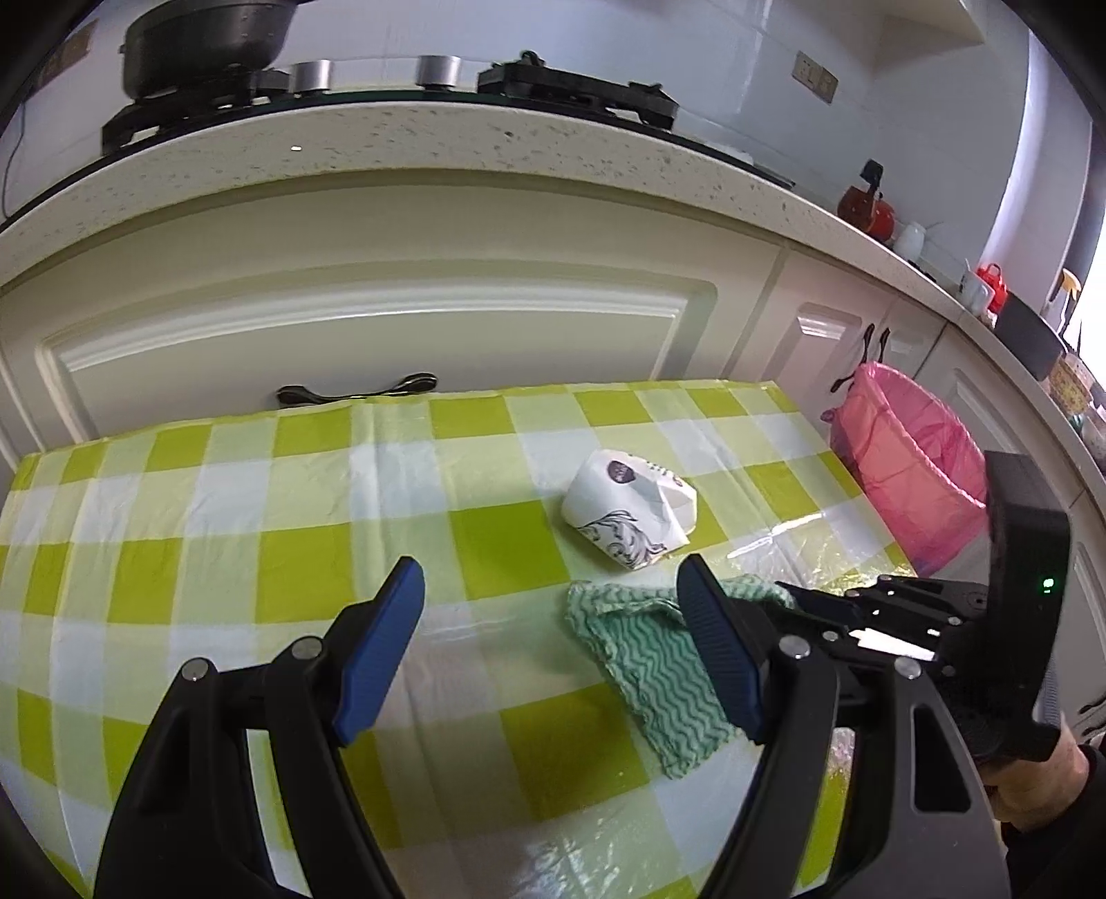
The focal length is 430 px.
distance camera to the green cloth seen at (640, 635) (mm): 189
